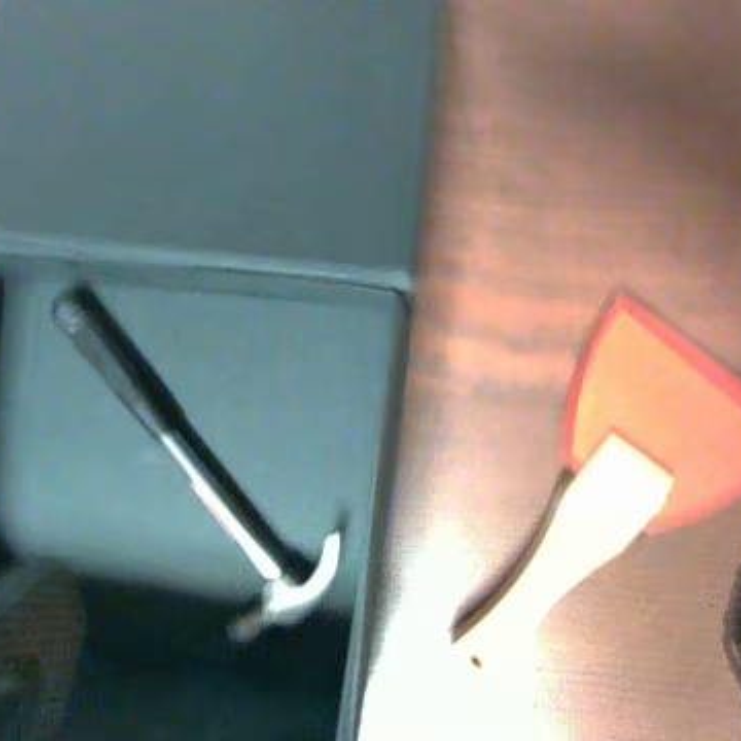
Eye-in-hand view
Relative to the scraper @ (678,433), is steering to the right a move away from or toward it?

toward

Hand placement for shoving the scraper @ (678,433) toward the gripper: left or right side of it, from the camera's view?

right

